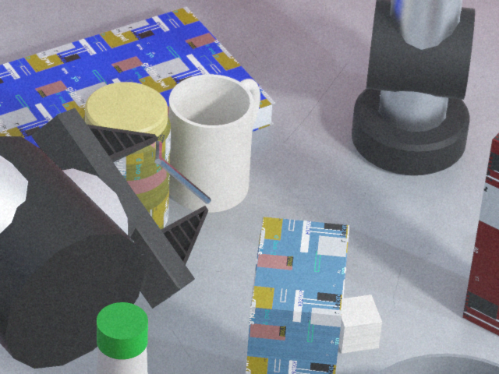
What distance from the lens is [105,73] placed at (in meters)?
1.78

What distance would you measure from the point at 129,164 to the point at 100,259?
337mm

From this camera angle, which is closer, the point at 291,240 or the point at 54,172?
the point at 54,172

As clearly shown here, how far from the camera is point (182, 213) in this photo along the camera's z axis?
1.69m

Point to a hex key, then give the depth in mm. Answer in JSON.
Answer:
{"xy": [177, 174], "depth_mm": 1528}

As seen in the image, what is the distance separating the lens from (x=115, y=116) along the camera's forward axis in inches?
62.41

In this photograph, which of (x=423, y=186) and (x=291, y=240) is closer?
(x=291, y=240)

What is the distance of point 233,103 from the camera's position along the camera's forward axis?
168.7 centimetres

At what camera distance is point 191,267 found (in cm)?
163.7

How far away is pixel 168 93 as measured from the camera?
176.5cm

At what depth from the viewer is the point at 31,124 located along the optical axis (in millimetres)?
1724

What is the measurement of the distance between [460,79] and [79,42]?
0.36 meters

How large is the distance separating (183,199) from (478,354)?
0.28 meters

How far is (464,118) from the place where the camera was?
174.2cm

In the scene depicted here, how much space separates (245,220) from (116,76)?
196 millimetres

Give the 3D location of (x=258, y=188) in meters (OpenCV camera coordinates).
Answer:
(0.008, 0.001, 1.714)

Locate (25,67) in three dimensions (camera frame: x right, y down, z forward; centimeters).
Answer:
(-19.9, -10.6, 178.2)

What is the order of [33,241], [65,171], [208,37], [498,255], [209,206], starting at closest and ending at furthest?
[33,241] < [65,171] < [498,255] < [209,206] < [208,37]

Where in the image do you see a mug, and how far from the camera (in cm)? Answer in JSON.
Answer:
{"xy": [212, 146], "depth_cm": 163.9}
